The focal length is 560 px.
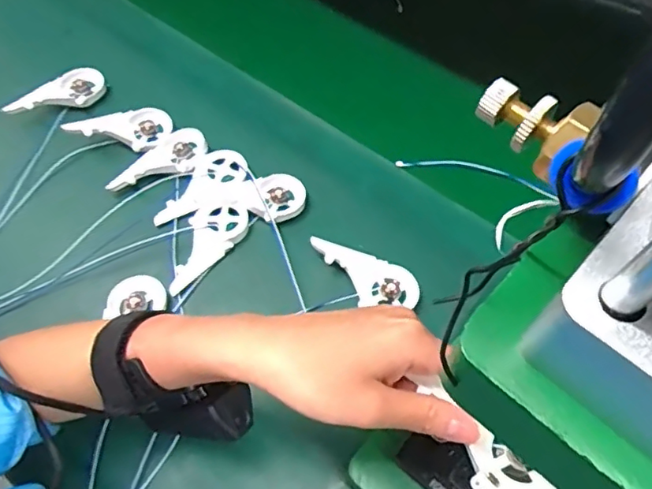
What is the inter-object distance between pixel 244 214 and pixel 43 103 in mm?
249

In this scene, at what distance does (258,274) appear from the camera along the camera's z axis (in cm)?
47.6

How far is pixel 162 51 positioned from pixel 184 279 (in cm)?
28.2

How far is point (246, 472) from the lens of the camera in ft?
1.30

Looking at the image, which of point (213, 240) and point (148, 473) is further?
point (213, 240)

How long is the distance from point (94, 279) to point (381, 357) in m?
0.31

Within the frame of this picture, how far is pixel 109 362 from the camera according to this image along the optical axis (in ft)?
0.97

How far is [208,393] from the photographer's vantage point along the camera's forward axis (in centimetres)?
33.1

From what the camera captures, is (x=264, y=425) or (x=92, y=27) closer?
(x=264, y=425)

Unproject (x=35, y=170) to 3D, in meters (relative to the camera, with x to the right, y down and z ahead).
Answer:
(-0.270, -0.068, 0.514)

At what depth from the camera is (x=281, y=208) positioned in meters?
0.49

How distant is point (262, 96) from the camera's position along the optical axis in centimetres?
54.5

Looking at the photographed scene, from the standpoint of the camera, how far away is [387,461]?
0.35 metres

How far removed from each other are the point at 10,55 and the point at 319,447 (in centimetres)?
55.3

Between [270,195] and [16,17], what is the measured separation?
0.41 metres

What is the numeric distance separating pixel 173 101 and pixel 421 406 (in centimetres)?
45.1

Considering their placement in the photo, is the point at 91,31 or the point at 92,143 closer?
the point at 92,143

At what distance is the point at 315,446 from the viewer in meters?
0.40

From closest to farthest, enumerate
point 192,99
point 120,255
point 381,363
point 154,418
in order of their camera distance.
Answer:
point 381,363 → point 154,418 → point 120,255 → point 192,99

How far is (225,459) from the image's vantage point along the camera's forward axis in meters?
0.40

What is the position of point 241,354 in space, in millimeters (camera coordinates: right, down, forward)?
(-41, 53, 270)

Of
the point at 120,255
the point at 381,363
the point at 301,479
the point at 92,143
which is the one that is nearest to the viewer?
the point at 381,363

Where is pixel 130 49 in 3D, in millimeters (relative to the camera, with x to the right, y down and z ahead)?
(-215, -214, 610)
